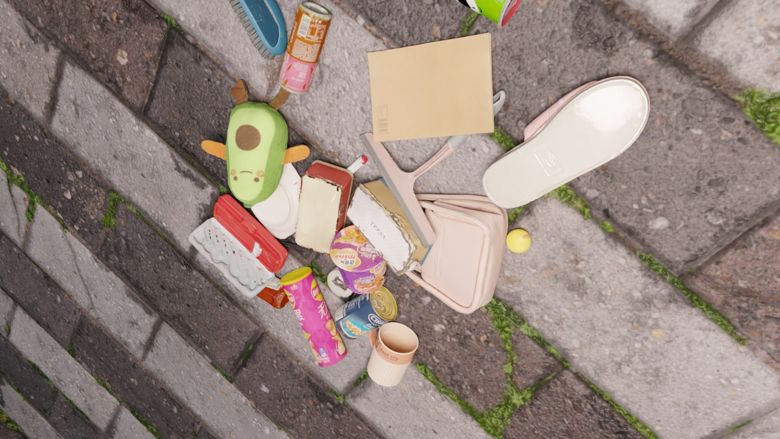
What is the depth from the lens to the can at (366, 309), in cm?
112.5
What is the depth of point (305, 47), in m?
0.934
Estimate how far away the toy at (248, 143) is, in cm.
106.1
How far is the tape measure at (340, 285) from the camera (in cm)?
115.0
